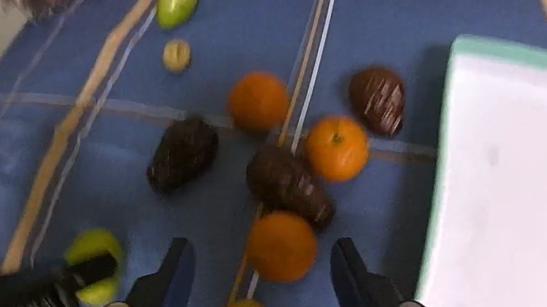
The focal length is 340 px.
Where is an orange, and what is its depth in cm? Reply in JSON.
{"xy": [280, 246], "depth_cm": 15.6}
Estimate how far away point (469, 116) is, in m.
0.177
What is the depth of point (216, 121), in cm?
23.9
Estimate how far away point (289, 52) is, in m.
0.247
